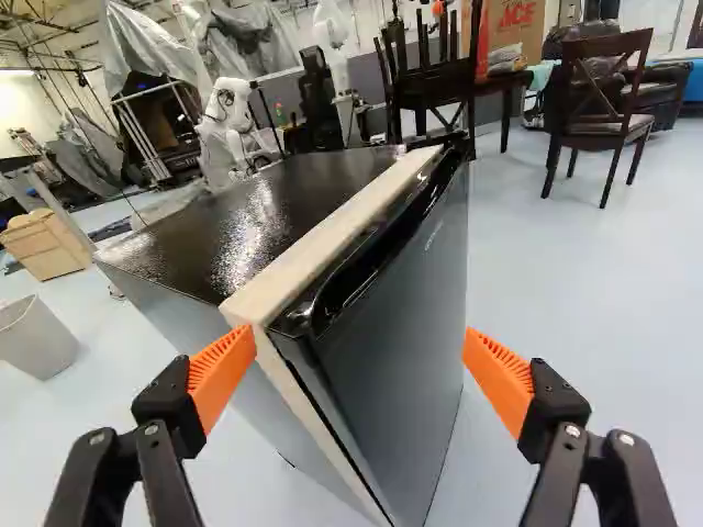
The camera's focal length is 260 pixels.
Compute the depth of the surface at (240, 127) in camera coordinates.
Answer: Roughly 2.09 metres
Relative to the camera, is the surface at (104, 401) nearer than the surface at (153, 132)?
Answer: Yes
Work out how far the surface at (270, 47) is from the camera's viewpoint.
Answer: Roughly 3.14 metres
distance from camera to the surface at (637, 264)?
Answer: Roughly 1.17 metres
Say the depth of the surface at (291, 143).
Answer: Roughly 2.61 metres
